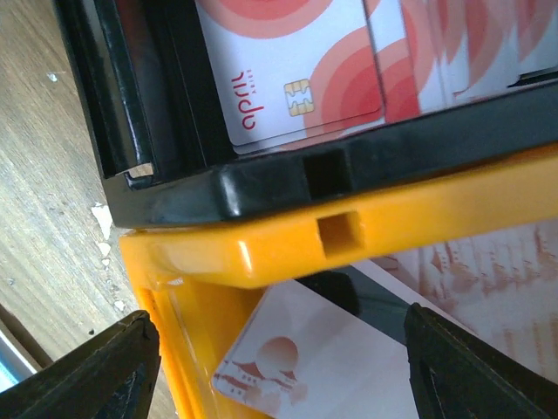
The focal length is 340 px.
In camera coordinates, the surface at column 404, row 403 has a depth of 11.3 centimetres.
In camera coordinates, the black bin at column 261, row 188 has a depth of 5.4 centimetres.
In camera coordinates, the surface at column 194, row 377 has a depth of 9.7 centimetres.
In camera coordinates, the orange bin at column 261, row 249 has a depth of 5.4 centimetres.
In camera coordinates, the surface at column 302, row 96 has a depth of 11.7 centimetres.
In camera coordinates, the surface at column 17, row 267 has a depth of 13.1 centimetres.
